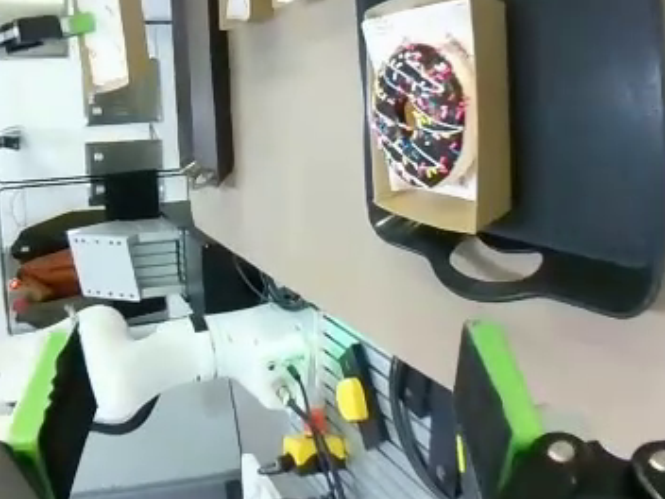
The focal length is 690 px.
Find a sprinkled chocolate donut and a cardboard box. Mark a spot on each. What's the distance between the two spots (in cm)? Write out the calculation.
Sprinkled chocolate donut: at (420, 99), depth ≈ 41.8 cm
Cardboard box: at (114, 55), depth ≈ 73.5 cm
Offset across the image ≈ 26.8 cm
Depth offset = 73.5 - 41.8 = 31.7 cm
Total distance = sqrt(offset across the image^2 + depth offset^2) = sqrt(26.8^2 + 31.7^2) = 41.5 cm
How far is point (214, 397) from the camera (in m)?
4.722
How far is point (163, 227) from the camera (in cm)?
226.1
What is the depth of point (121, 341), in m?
1.048
